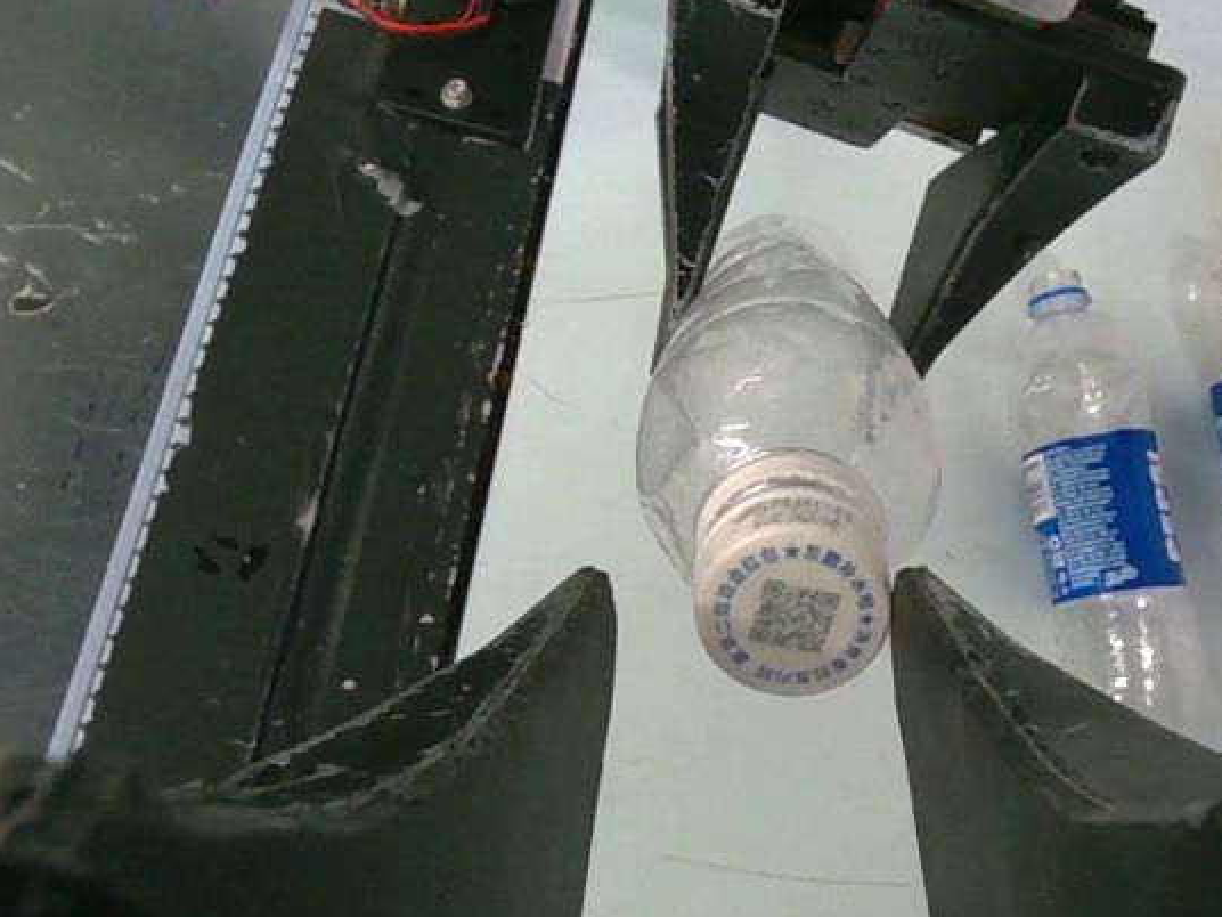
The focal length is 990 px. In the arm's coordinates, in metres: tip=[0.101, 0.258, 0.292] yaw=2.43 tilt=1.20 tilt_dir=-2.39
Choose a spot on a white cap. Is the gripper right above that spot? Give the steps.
White cap: pixel (794, 596)
Where the gripper would land: (748, 586)
Offset right in the image ~ 0.004 m
Offset up in the image ~ -0.003 m
Image right, in the arm's axes = (cos(yaw), sin(yaw)) = (cos(2.43), sin(2.43)) = (-0.757, 0.653)
Image up, in the arm's axes = (-sin(yaw), cos(yaw)) = (-0.653, -0.757)
Move = offset right * image right + offset up * image up = 0.004 * (-0.757, 0.653) + (-0.003) * (-0.653, -0.757) = (-0.001, 0.005) m
Goal = tip + move = (0.101, 0.258) + (-0.001, 0.005) = (0.100, 0.263) m
Distance to move = sqrt((-0.001)**2 + 0.005**2) = 0.005 m
Lined up (within 0.02 m)? 0.005 < 0.02, so yes
